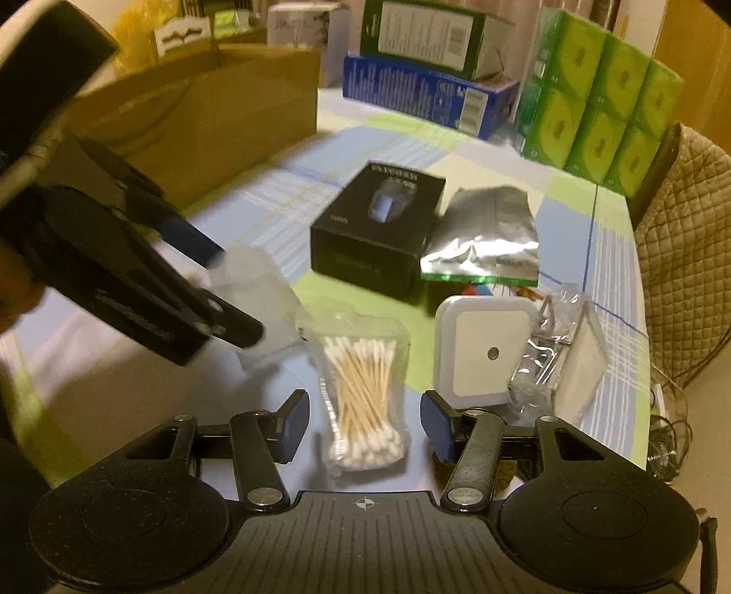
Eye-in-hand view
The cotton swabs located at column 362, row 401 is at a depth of 14.9 cm.
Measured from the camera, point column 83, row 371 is 18.7 cm away.
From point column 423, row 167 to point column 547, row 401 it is 32.9 cm.
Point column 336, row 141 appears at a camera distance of 41.9 cm.
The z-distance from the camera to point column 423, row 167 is 39.2 cm.
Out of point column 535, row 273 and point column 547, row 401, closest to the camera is point column 547, row 401.
